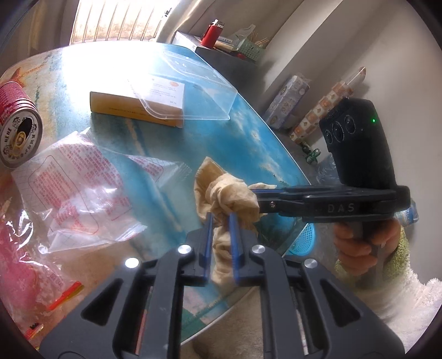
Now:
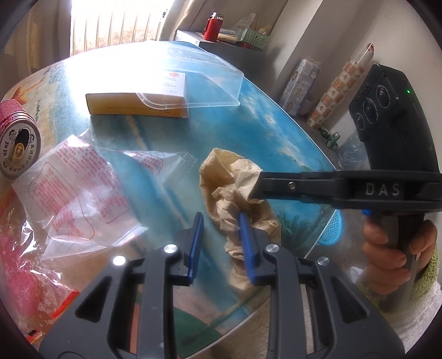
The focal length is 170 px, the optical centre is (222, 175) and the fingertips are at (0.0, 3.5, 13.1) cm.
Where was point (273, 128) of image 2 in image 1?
[257, 144]
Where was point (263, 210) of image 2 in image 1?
[245, 217]
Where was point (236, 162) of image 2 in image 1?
[225, 174]
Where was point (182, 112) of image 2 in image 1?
[178, 122]
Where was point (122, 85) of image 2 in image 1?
[125, 87]
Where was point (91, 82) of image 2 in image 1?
[93, 78]
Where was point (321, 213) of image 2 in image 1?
[294, 224]
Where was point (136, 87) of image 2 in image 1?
[139, 93]
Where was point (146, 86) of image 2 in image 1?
[149, 93]
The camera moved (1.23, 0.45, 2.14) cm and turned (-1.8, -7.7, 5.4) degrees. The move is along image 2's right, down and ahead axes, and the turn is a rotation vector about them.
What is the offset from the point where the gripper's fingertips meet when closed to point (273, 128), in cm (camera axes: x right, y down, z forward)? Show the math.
Same point in image 1: (257, 144)
Lens distortion: small
Without the rotation = (257, 144) rotated by (1.8, 7.7, -5.4) degrees = (278, 133)
Shift in x = 278 - 273 = 5 px, too small to triangulate
Estimated depth ≈ 24.8 cm
Right of the camera ≈ 8.0 cm
Down from the camera ≈ -7.3 cm
From the fingertips = (right, down, depth) - fingertips = (8.0, -7.3, 24.8) - (0.0, 3.5, 13.1) = (8.0, -10.8, 11.7) cm
Would the fingertips close on that exact spot? no
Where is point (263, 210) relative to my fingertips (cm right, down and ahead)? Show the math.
Same point in image 1: (245, 217)
Lens distortion: small
Without the rotation = (245, 217) rotated by (1.8, 7.7, -5.4) degrees = (272, 209)
Shift in x = 272 - 263 = 9 px, too small to triangulate
Estimated depth ≈ 12.9 cm
Right of the camera ≈ 3.3 cm
Down from the camera ≈ 2.8 cm
From the fingertips = (right, down, depth) - fingertips = (3.3, 2.8, 12.9) - (0.0, 3.5, 13.1) = (3.3, -0.7, -0.2) cm
Would the fingertips close on that exact spot? maybe
